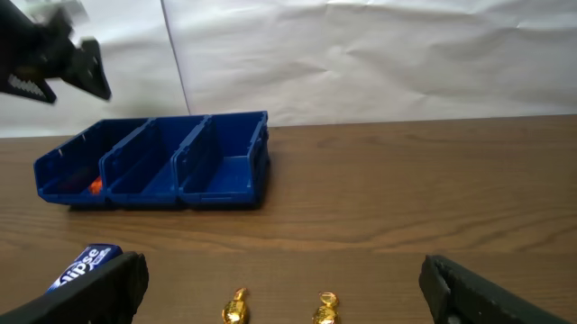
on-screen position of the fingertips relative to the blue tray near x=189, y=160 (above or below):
below
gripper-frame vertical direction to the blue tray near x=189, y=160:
down
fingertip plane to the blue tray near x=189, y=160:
27.6 cm
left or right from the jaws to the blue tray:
left
